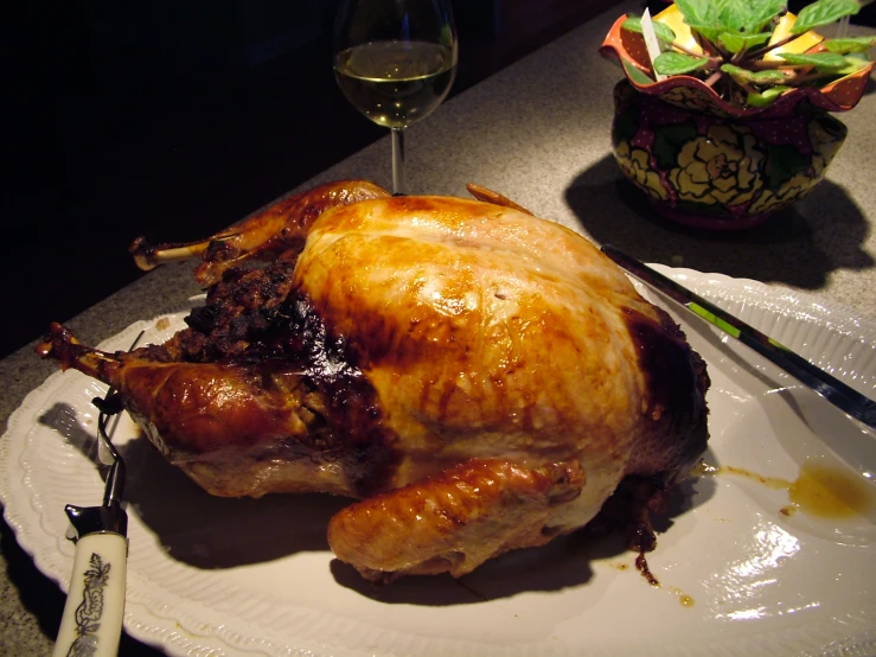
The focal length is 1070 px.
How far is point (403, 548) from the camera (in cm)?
51.1
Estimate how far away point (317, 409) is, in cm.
52.7
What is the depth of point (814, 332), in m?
0.660
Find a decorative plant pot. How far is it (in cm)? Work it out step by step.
Position in the image: (721, 158)
Edges: (614, 148), (825, 167)
Apparent size = sqrt((825 - 614)^2 + (167 - 148)^2) = 212 px
True size ≈ 16.0 cm
Depth = focal length * true size / apparent size = 1070 * 16.0 / 212 = 80.8 cm
